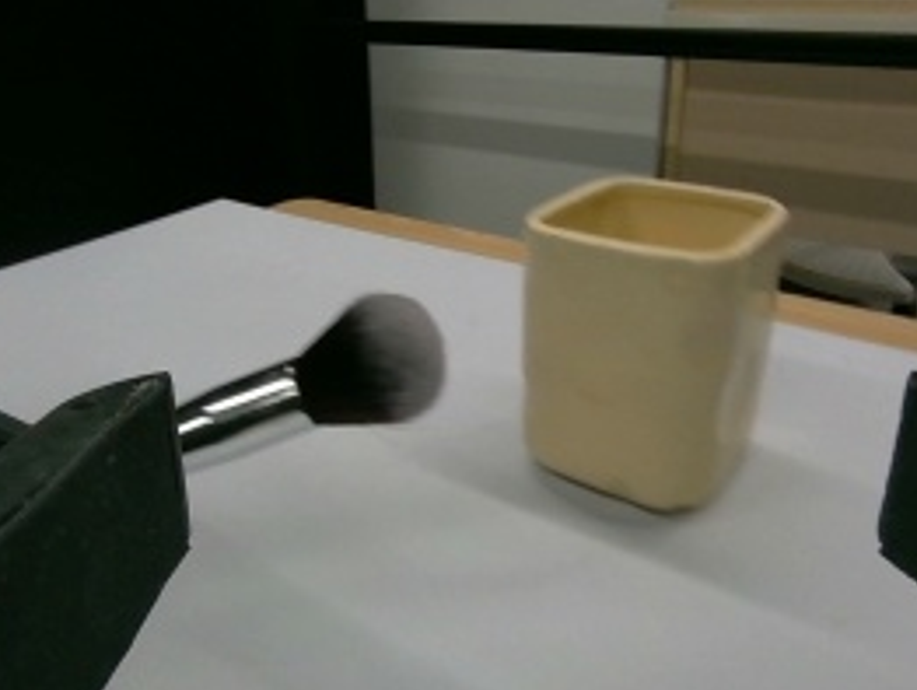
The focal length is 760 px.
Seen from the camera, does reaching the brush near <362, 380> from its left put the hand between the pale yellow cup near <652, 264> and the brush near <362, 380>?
no

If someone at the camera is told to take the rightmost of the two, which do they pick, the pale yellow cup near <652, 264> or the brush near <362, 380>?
the pale yellow cup

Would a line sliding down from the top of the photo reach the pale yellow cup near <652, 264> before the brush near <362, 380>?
yes

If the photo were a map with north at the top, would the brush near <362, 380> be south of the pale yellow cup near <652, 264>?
yes

